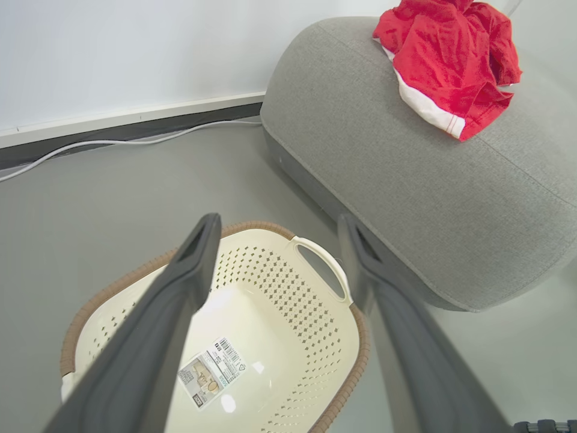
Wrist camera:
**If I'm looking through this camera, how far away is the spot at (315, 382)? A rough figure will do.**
35 centimetres

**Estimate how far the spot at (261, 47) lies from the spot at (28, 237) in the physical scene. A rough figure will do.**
53 centimetres

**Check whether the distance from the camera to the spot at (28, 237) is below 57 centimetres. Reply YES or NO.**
YES

